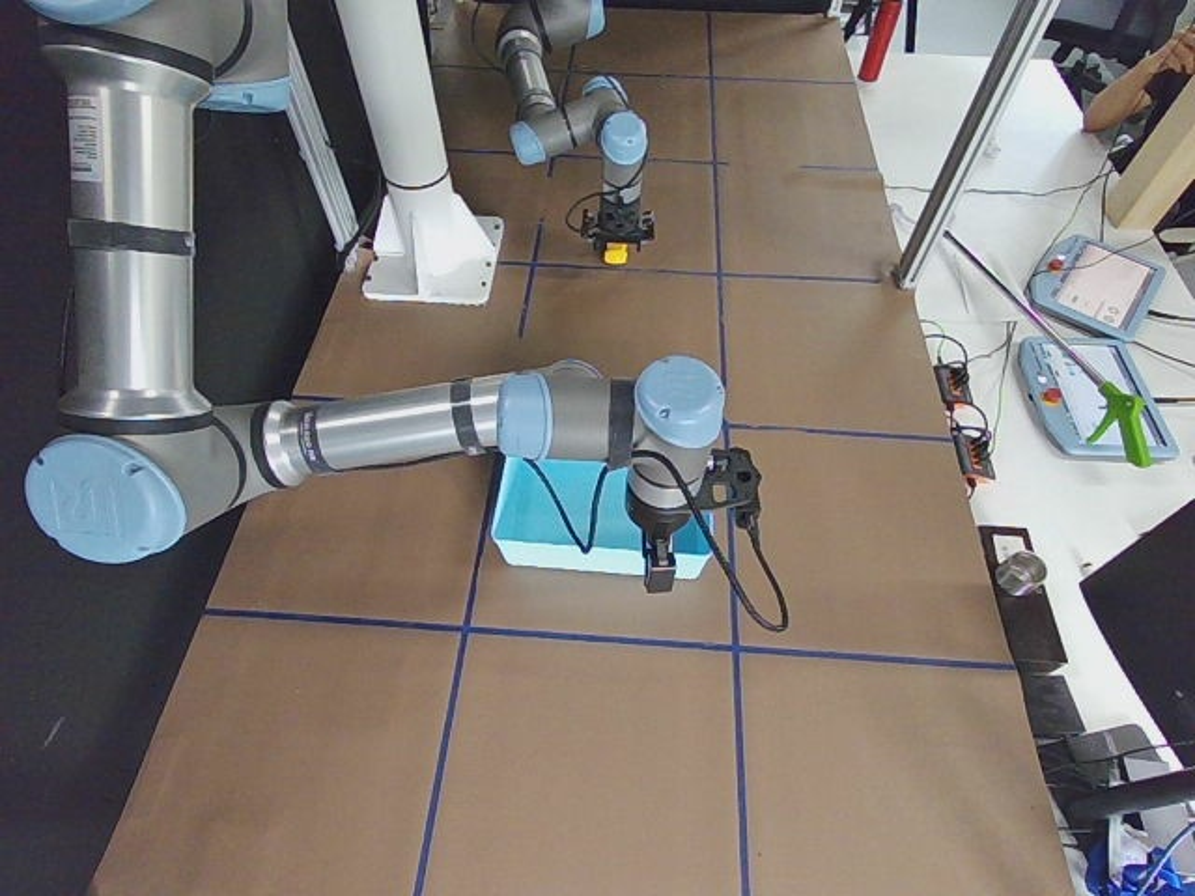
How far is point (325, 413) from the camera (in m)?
0.722
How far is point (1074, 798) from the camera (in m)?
0.973
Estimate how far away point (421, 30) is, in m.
1.102
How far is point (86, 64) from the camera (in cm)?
51.5
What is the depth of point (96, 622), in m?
0.943
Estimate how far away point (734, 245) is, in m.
1.518
